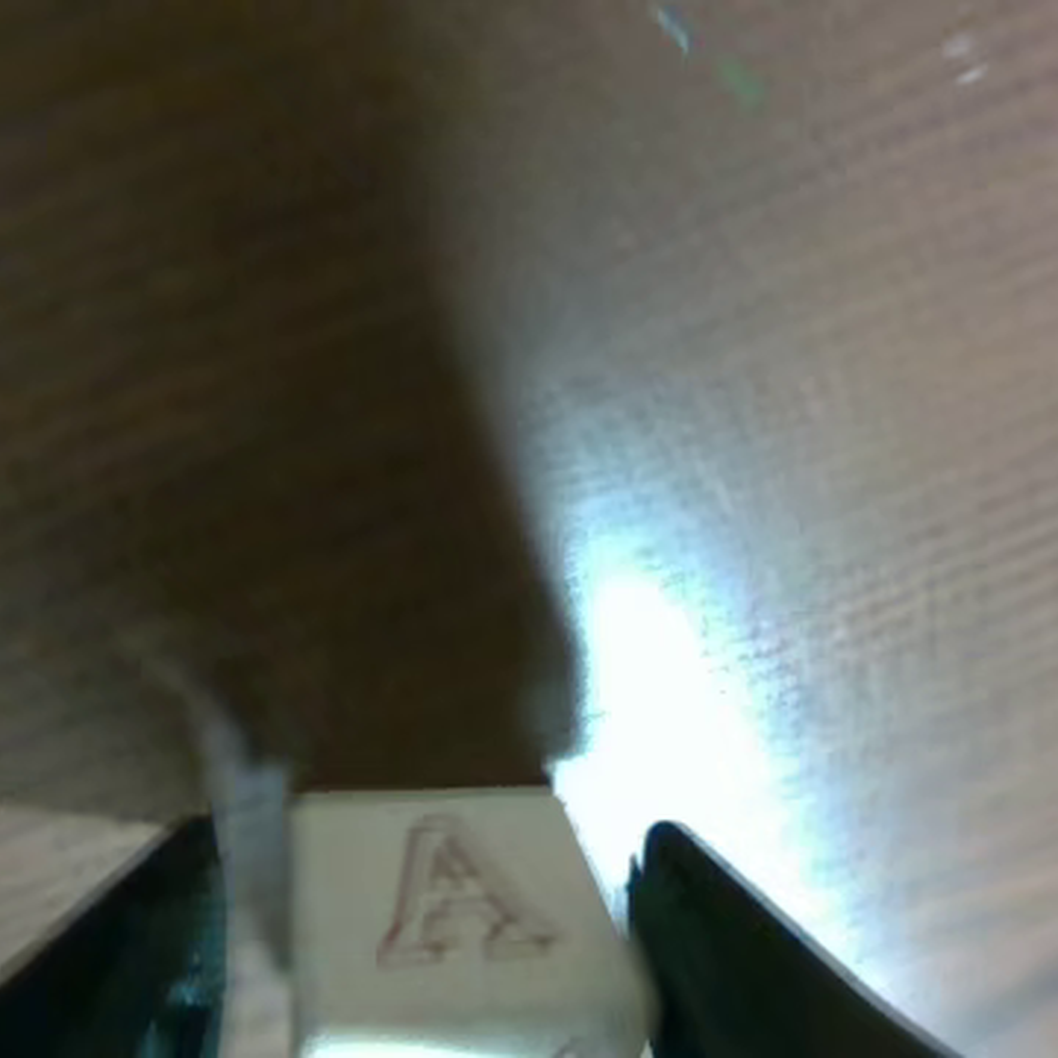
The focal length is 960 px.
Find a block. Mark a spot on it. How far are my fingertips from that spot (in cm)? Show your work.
Where the fingertips would meet: pixel (420, 868), depth ~ 9.5 cm
Block: pixel (465, 959), depth ~ 8.1 cm
Ahead = object depth - fingertip depth = 8.1 - 9.5 = -1.4 cm
Right of the fingertips ~ 0.4 cm
Down from the fingertips ~ 0.3 cm
Straight-line distance = sqrt(ahead**2 + right**2 + down**2) = sqrt((-1.4)**2 + 0.4**2 + 0.3**2) = 1.5 cm
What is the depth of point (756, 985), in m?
0.06
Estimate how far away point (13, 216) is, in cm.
7.7
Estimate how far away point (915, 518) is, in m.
0.10
